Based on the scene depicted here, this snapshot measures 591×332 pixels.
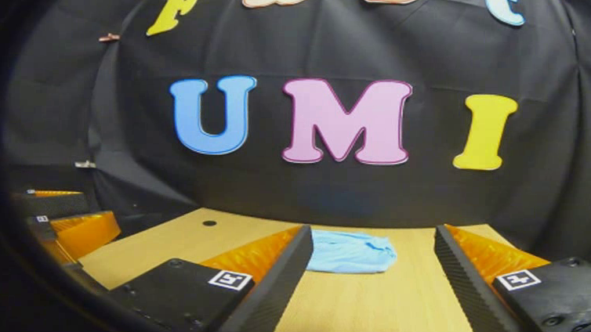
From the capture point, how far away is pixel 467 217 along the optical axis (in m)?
0.638

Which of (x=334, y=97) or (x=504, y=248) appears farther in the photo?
(x=334, y=97)

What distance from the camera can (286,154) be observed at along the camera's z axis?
71.0cm

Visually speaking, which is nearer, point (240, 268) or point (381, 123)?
point (240, 268)

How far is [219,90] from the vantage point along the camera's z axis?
0.695 metres

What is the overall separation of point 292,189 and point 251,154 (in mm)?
180

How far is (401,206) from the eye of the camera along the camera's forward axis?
0.686 meters

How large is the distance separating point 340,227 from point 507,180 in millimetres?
604

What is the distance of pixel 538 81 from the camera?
38.3cm

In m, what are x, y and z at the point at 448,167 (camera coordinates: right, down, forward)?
(0.444, 0.012, 0.594)

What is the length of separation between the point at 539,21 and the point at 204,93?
1190 mm

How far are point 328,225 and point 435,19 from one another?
80.8 cm

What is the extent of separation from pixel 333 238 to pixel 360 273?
0.180 metres

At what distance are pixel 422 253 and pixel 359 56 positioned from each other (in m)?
0.634

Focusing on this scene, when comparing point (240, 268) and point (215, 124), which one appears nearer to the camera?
point (240, 268)

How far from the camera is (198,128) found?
2.464 feet

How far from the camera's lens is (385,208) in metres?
0.704

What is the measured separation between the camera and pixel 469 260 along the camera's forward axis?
8.2 centimetres

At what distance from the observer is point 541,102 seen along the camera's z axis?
1.328 feet

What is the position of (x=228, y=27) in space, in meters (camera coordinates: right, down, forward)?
(-0.269, -0.484, 0.616)

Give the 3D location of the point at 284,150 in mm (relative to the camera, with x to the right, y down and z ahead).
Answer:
(-32, -50, 709)
